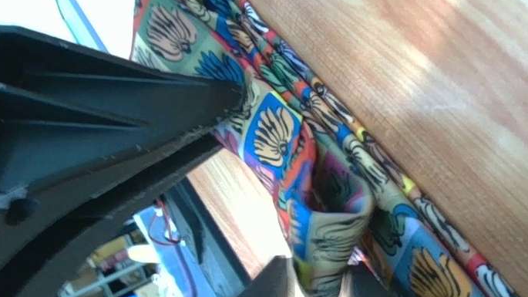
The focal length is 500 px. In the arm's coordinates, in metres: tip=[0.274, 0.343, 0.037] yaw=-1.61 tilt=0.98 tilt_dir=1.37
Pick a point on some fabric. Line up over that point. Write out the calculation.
Fabric: at (351, 201)
Where the gripper would land: (317, 266)
Gap right in the image ≈ 0.004 m
Gap up in the image ≈ 0.024 m
Image right, in the arm's axes = (cos(yaw), sin(yaw)) = (cos(-1.61), sin(-1.61)) = (-0.039, -0.999)
Image up, in the arm's axes = (-sin(yaw), cos(yaw)) = (0.999, -0.039)
Move = gap right · image right + gap up · image up = 0.004 · (-0.039, -0.999) + 0.024 · (0.999, -0.039) = (0.024, -0.005) m
New position = tip + move = (0.274, 0.343) + (0.024, -0.005) = (0.298, 0.338) m
Distance to move = √(0.024² + (-0.005)²) = 0.025 m
Lined up before the move (within 0.02 m)? 0.025 ≥ 0.02, so no
